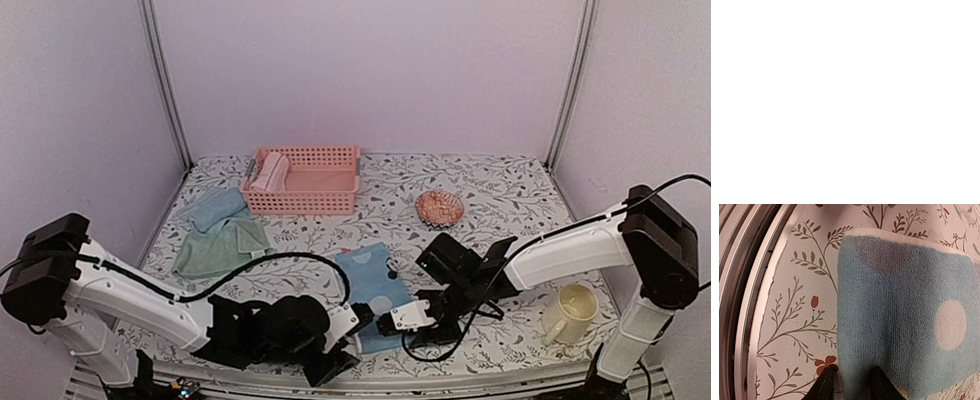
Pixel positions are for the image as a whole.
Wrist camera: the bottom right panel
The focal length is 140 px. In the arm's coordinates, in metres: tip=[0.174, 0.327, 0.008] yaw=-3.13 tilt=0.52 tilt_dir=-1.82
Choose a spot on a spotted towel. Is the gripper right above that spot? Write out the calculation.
Spotted towel: pixel (894, 306)
Where the gripper would land: (852, 372)
Gap right in the image: about 0.029 m
Gap up in the image: about 0.048 m
Image right, in the arm's axes = (cos(yaw), sin(yaw)) = (cos(-3.13), sin(-3.13)) = (-1.000, -0.012)
Image up, in the arm's axes = (-sin(yaw), cos(yaw)) = (0.012, -1.000)
Move = gap right * image right + gap up * image up = 0.029 * (-1.000, -0.012) + 0.048 * (0.012, -1.000) = (-0.028, -0.048) m
Goal = tip + move = (0.174, 0.327) + (-0.028, -0.048) = (0.146, 0.279) m
Distance to move = sqrt((-0.028)^2 + (-0.048)^2) = 0.056 m
Lined up (within 0.02 m)? 0.056 >= 0.02, so no
